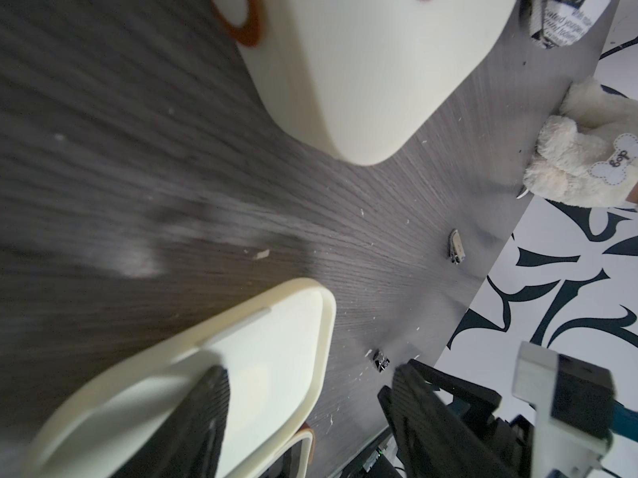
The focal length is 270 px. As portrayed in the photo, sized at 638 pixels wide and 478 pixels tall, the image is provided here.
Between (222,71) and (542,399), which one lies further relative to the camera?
(542,399)

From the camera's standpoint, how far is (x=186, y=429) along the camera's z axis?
6.6 cm

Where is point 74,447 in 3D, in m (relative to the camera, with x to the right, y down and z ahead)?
(-0.066, 0.053, 0.070)

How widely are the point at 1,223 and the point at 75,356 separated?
39mm

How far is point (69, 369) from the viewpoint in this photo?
0.231 feet

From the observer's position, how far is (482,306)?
711 millimetres

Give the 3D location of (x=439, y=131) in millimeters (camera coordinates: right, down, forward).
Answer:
(72, -61, 165)

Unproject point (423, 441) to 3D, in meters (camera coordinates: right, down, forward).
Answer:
(0.029, 0.052, 0.077)

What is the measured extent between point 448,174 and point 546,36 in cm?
9.0

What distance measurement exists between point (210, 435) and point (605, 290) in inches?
32.33

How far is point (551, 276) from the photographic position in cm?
65.1

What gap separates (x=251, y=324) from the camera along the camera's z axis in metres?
0.10

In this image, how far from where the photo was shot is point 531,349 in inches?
7.08

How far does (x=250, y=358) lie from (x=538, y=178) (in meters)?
0.49

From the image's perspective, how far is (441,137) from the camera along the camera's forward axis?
17.1 centimetres

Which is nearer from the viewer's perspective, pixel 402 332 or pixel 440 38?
pixel 440 38

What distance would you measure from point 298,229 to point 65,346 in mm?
79

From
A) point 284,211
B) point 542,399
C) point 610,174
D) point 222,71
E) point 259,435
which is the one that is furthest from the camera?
point 610,174

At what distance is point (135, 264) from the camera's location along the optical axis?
0.232 feet

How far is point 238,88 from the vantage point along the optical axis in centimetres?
7.0

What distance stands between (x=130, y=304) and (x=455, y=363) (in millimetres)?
811

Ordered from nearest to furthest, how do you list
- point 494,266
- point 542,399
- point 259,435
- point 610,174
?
point 259,435 → point 542,399 → point 610,174 → point 494,266

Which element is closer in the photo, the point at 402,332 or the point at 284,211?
the point at 284,211
